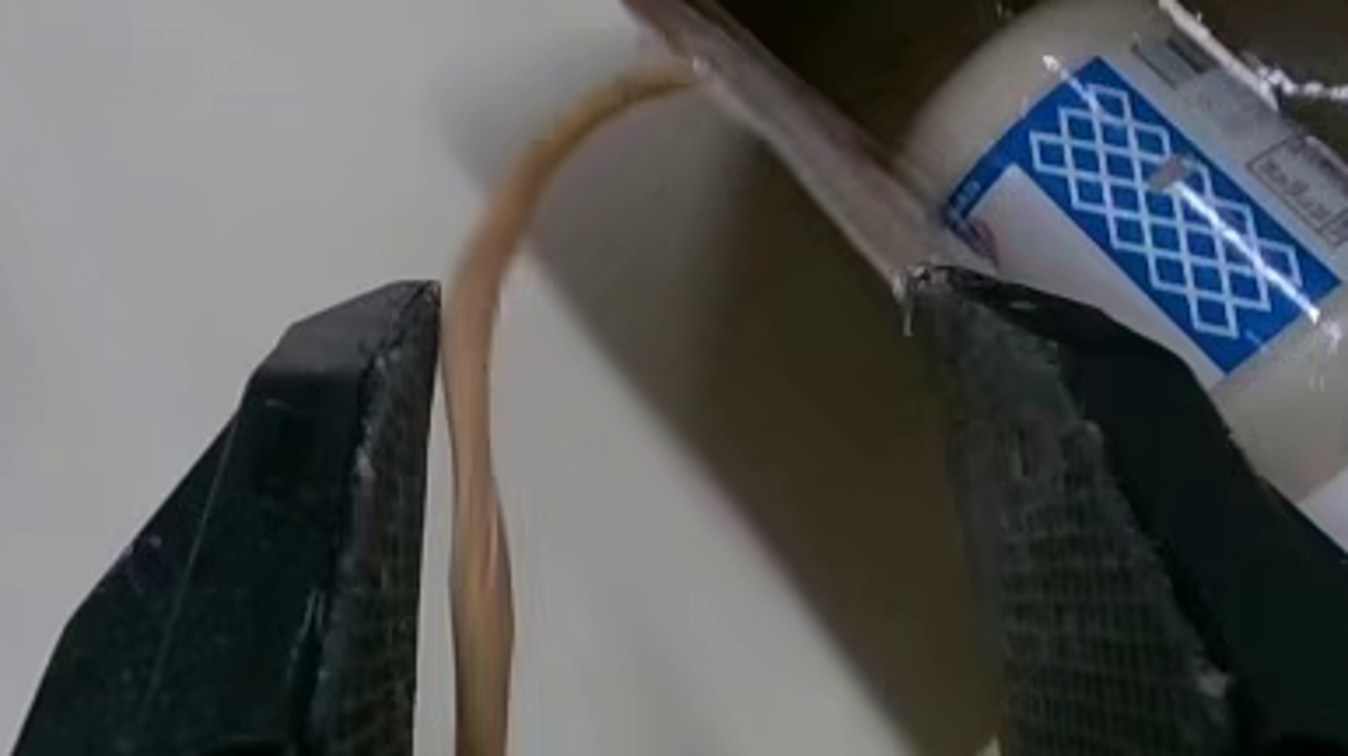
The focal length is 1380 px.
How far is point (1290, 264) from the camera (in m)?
0.162
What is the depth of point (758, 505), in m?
0.192
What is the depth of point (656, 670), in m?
0.170
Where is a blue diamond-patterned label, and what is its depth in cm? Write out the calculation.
Location: (1188, 232)
Edge pixels: (1014, 128), (1258, 349)
Apparent span = sqrt((1258 - 1014)**2 + (349 - 128)**2) = 329 px
True span ~ 3.9 cm
Depth = focal length * true span / apparent span = 1380 * 3.9 / 329 = 16.4 cm
